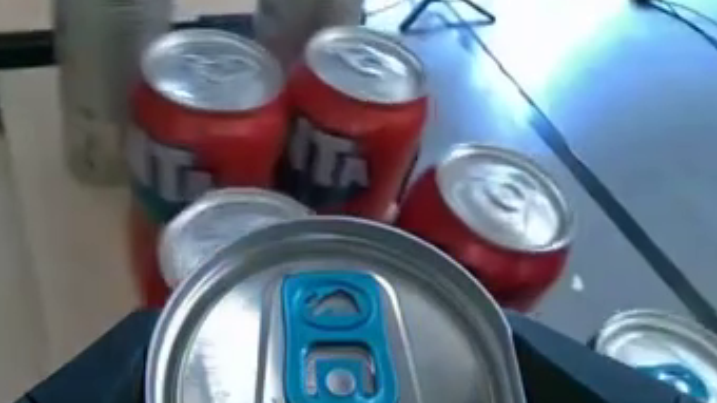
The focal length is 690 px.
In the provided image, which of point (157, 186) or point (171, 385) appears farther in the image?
point (157, 186)

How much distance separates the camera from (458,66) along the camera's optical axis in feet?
7.52

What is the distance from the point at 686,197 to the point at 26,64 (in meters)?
2.02

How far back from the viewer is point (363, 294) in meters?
0.10

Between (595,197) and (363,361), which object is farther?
(595,197)

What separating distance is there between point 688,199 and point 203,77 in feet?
6.88

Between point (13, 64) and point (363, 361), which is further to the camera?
point (13, 64)

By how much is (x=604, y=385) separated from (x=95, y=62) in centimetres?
29.0

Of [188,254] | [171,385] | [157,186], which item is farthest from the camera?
[157,186]

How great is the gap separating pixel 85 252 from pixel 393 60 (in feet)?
0.60

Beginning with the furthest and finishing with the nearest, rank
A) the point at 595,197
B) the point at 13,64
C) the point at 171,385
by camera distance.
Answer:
the point at 595,197, the point at 13,64, the point at 171,385

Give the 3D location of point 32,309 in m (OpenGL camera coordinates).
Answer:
(-0.179, -0.059, -0.356)

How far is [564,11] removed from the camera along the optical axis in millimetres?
2748

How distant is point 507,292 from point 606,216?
181.6 centimetres

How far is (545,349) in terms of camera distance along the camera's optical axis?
9.0 centimetres

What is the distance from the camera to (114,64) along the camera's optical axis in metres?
0.31

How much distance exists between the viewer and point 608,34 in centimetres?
271.0

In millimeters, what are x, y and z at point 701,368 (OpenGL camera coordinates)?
(99, -49, -210)

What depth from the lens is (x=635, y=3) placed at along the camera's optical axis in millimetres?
2956

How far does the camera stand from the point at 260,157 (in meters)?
0.27

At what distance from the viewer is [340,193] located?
30.8 cm

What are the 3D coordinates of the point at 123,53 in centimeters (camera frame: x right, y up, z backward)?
(-11.0, 6.9, -31.1)

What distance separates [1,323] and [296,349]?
0.32 m
